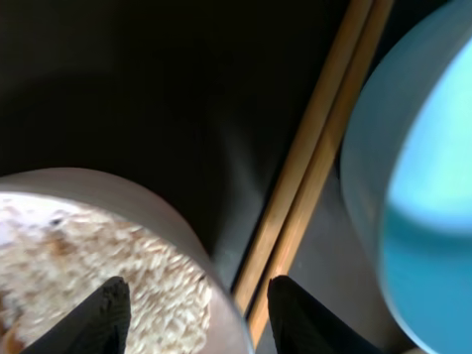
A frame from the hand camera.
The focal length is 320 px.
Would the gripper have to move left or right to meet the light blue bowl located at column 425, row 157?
right
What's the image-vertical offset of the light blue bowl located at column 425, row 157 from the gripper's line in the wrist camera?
0.028 m up
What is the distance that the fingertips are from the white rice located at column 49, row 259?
approx. 0.060 m
